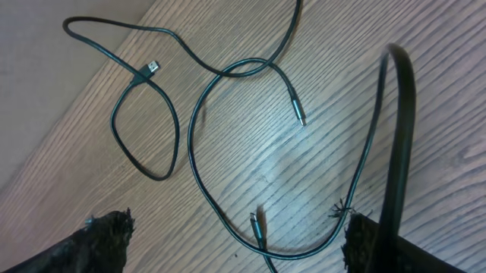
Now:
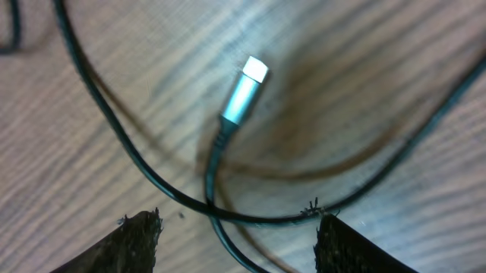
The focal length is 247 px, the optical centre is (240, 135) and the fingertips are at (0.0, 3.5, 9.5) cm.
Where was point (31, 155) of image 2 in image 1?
[162, 226]
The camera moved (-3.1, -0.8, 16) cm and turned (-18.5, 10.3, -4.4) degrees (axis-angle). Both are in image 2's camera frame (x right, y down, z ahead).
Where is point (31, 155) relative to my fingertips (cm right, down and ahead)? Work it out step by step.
In image 1: (162, 226)
Lens distortion: small
Without the rotation = (162, 226) rotated by (18.5, -10.3, 4.4) degrees = (112, 138)
Parallax in x = 112 - 31 = 81 px
Pixels from centre = 112 - 240 = -128 px
Depth = (focal length * move right - pixels from centre * move ahead) / parallax = (247 * (-3.1) - (-128) * 16) / 81 = (-765.7 - (-2048)) / 81 = 1282.3 / 81 = 15.8 cm
Right of the camera: about -13.6 cm
Down from the camera: about 1.3 cm
From the fingertips = (right, down, depth) - fingertips = (-13.6, 1.3, 15.8) - (0.0, 3.5, 9.5) = (-13.6, -2.2, 6.3) cm
Between the fingers? no
